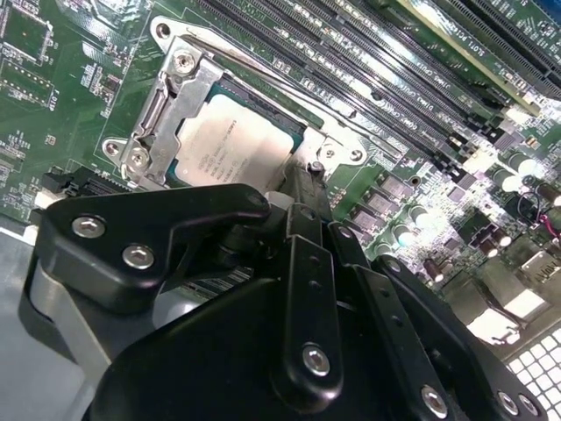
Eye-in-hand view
**Question:** Distance of the surface at 321,63 from the lens? Use cm. Roughly is fine. Spell it out.
**Answer:** fourteen centimetres

**Question:** The surface at 174,123 vs the surface at 422,245: is the first one farther from the camera? Write 1 for yes and 0 for no.
**Answer:** 0

**Question:** Work out how far the surface at 436,53 is from the cpu located at 232,140. Use cm. Roughly is fine. Spell it out.
**Answer:** nine centimetres

**Question:** The surface at 492,360 and the surface at 174,123: distance? Use cm. Roughly is fine. Spell it out.
**Answer:** fourteen centimetres

